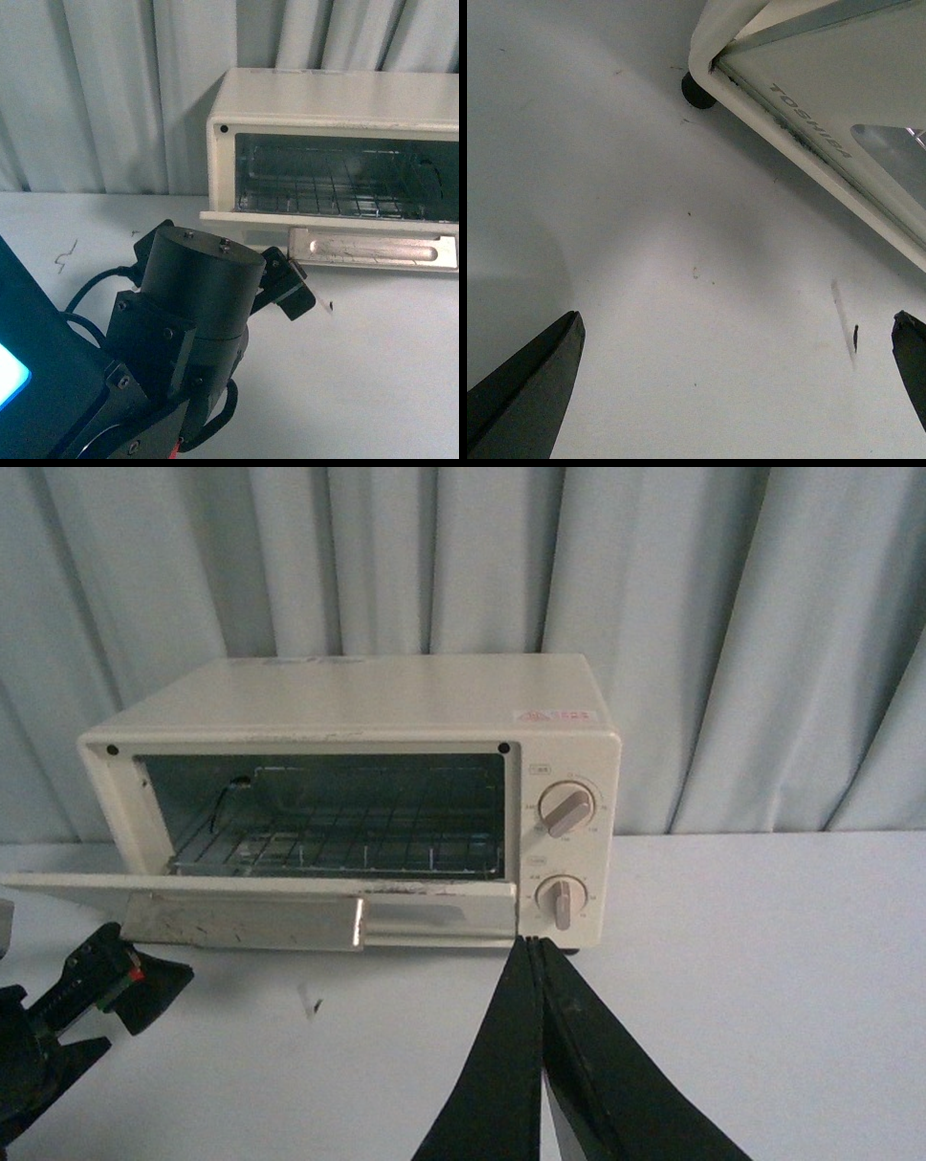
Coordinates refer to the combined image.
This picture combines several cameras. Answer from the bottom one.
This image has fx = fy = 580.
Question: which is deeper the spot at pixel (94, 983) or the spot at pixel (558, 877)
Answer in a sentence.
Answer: For the spot at pixel (94, 983) versus the spot at pixel (558, 877), the deeper object is the spot at pixel (558, 877).

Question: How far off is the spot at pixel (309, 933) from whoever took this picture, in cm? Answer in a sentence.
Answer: The distance from the camera to the spot at pixel (309, 933) is 29.8 centimetres.

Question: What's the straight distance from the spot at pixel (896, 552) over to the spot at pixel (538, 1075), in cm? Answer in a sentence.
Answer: The actual distance between the spot at pixel (896, 552) and the spot at pixel (538, 1075) is close to 59.1 centimetres.

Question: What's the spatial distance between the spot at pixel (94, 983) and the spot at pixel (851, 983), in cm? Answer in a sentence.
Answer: The direct distance between the spot at pixel (94, 983) and the spot at pixel (851, 983) works out to 51.0 centimetres.

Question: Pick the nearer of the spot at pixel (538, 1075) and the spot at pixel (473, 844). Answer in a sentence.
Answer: When the spot at pixel (538, 1075) and the spot at pixel (473, 844) are compared by distance to the camera, the closer is the spot at pixel (538, 1075).

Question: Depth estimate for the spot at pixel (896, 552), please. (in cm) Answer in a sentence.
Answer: Measured from the camera, the spot at pixel (896, 552) is 47.3 centimetres away.

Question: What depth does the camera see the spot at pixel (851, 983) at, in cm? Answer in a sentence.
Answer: From the viewpoint of this photo, the spot at pixel (851, 983) is 43.8 centimetres away.

